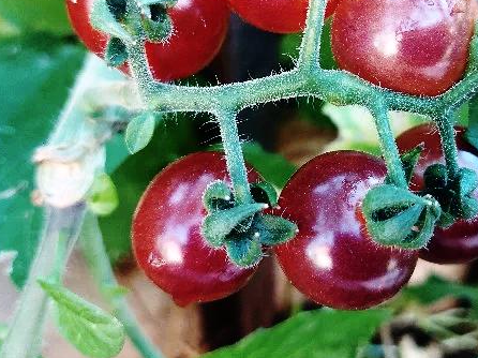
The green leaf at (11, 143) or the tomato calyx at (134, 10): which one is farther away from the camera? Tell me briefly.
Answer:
That's the green leaf.
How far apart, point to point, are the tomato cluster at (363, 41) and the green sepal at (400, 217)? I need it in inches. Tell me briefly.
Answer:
About 1.3 inches apart.
